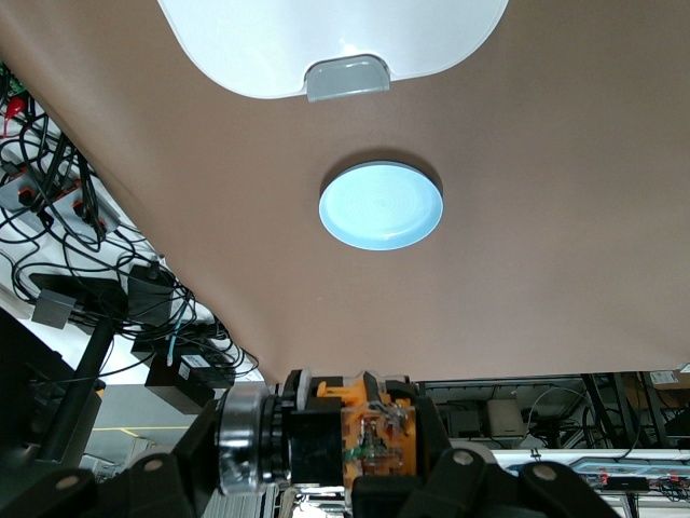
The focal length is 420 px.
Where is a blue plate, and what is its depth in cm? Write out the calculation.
Location: (381, 205)
Edges: (319, 206), (443, 206)
Size in pixels = 443 - 319 = 124 px
Actual size ≈ 18.8 cm
Distance = focal length * actual size / size in pixels = 420 * 18.8 / 124 = 63.7 cm
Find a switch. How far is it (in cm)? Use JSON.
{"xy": [341, 442], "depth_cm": 13.0}
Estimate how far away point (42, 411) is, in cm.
82.7
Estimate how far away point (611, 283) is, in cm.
80.1
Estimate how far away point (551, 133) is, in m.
0.533
